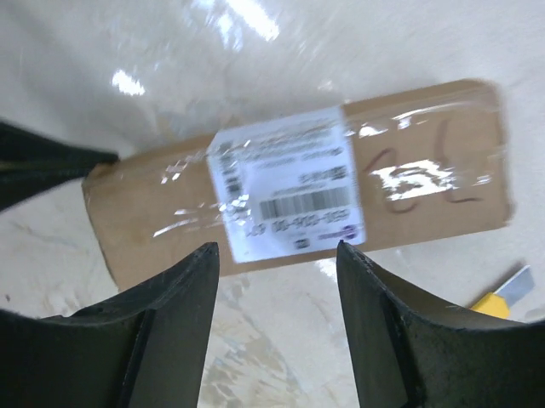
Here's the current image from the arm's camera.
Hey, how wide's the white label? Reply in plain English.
The real-world width of the white label is close to 76 mm.
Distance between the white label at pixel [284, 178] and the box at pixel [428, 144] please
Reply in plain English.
The direct distance between the white label at pixel [284, 178] and the box at pixel [428, 144] works out to 75 mm.
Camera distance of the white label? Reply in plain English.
The camera sees the white label at a depth of 180 mm.
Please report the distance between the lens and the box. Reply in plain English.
Looking through the camera, the box is about 167 mm away.
